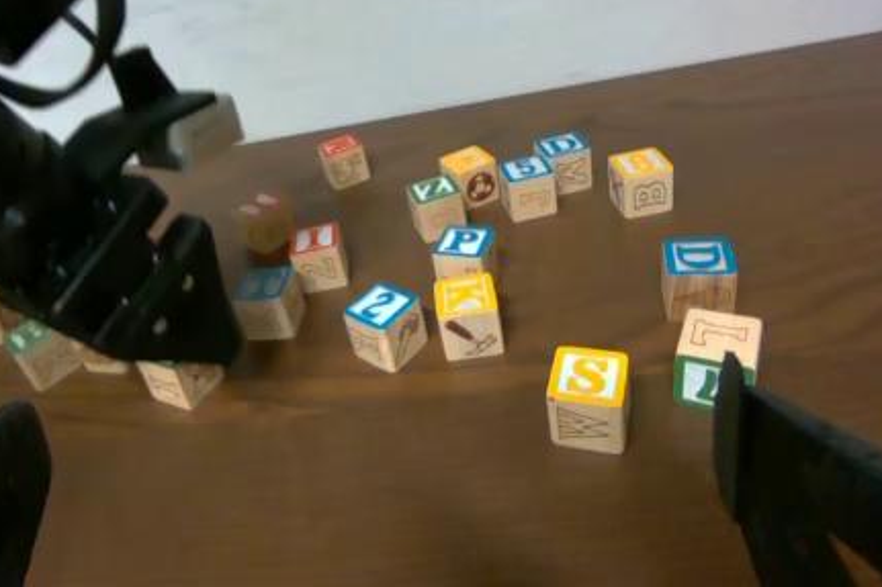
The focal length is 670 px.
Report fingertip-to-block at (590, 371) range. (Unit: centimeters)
20.2 cm.
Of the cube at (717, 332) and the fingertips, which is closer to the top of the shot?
The cube at (717, 332).
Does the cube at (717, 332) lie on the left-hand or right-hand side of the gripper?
Right.
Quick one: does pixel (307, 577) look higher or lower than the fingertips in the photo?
Lower.
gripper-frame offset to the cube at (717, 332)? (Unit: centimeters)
Right 14.3 cm, down 8.7 cm, forward 15.9 cm.
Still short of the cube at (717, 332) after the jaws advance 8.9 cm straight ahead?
Yes.
